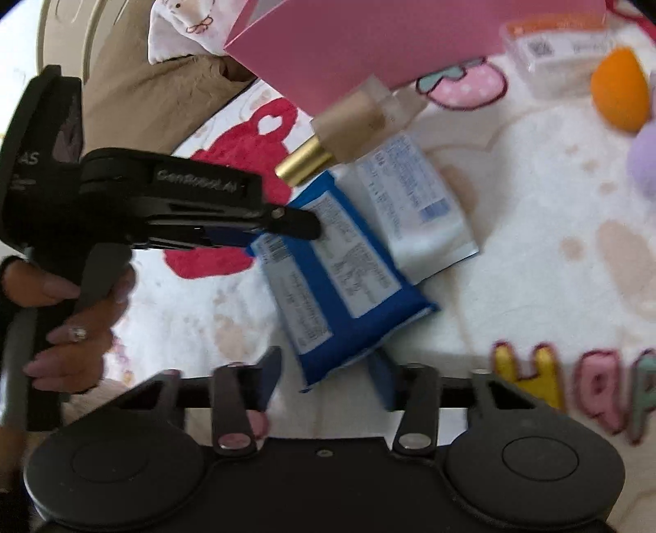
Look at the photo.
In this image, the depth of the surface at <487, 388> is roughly 8 centimetres.
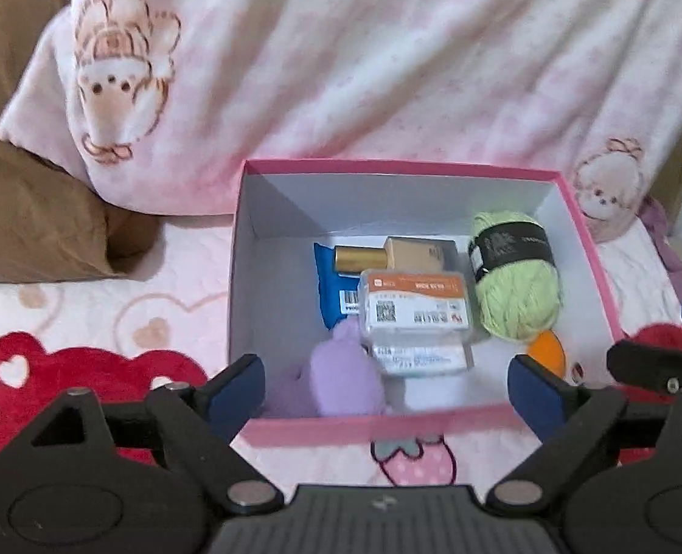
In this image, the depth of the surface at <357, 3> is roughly 31 centimetres.
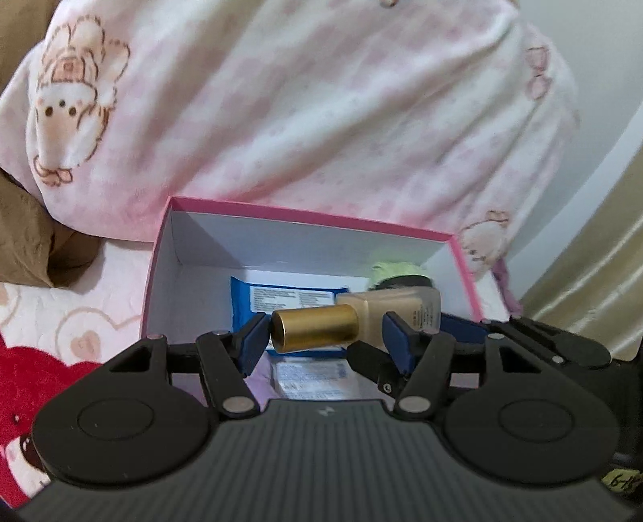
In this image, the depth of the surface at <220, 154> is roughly 23 centimetres.
